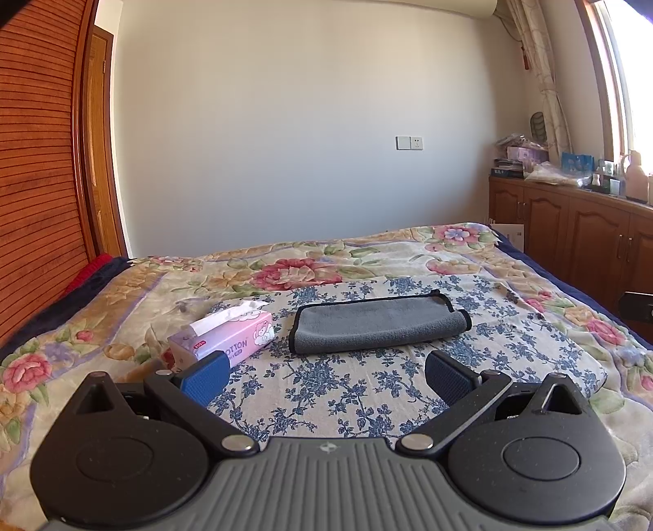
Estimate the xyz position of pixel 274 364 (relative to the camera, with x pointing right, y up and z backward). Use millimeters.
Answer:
(-85, -125, -451)

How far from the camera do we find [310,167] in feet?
5.768

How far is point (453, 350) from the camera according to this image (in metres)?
0.443

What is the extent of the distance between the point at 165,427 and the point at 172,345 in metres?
0.421

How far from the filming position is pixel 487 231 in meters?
1.103

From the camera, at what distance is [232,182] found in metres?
1.749

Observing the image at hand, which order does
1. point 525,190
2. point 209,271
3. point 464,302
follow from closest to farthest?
1. point 464,302
2. point 209,271
3. point 525,190

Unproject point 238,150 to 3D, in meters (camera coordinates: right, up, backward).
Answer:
(-0.559, 0.813, -1.681)

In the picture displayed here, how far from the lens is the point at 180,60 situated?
140.4 centimetres

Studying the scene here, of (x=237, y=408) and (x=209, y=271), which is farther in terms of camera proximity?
(x=209, y=271)

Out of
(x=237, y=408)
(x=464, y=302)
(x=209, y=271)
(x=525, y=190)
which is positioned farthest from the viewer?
(x=525, y=190)

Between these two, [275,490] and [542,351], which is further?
[542,351]

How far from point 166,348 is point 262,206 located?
4.650ft

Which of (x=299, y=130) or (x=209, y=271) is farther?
(x=299, y=130)

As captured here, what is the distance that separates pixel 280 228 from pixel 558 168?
1.768 m

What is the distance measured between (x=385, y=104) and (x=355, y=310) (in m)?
1.597

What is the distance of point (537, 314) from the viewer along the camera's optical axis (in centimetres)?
49.6

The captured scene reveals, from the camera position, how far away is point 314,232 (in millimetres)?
1901

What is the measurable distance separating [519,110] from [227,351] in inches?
94.22

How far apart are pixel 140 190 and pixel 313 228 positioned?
3.997 feet

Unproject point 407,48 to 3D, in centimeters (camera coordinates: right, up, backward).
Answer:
(50.5, 152.7, -150.2)

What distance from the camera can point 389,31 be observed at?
1449 mm

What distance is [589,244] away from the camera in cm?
101.5
